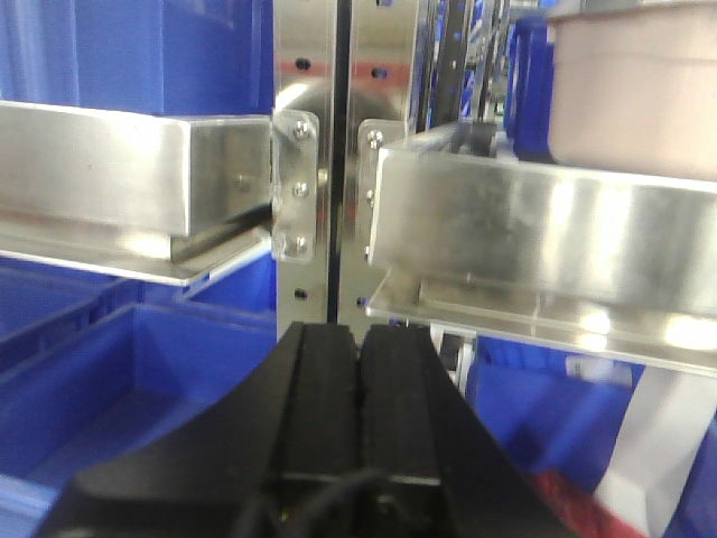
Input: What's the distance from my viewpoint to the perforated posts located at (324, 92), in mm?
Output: About 423 mm
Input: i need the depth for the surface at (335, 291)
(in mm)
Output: About 501 mm
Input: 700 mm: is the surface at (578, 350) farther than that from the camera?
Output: Nope
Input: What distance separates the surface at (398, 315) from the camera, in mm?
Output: About 318 mm
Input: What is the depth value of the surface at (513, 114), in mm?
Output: About 745 mm
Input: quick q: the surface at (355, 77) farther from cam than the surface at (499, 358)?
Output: Nope
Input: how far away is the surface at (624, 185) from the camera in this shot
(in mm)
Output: About 282 mm
